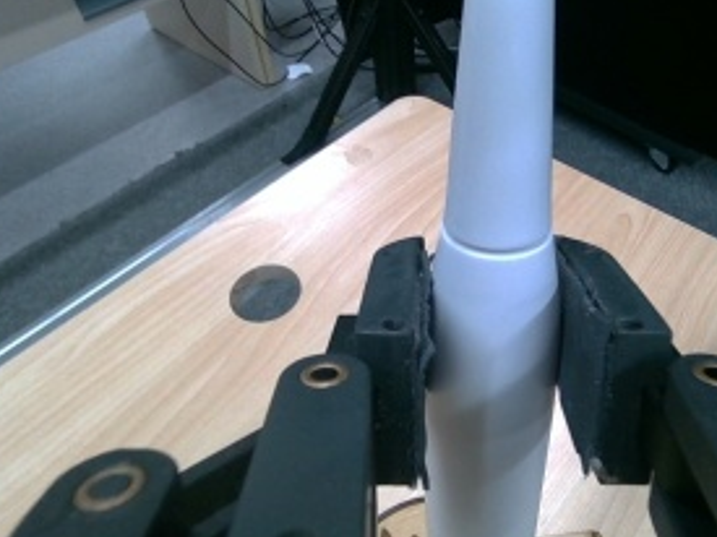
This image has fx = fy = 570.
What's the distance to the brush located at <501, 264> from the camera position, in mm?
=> about 82 mm
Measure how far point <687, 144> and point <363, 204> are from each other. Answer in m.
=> about 1.08 m
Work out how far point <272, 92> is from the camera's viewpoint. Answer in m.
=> about 1.62 m
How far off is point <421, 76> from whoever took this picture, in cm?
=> about 167 cm
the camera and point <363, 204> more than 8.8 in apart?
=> yes
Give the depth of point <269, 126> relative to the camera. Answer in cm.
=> about 155 cm
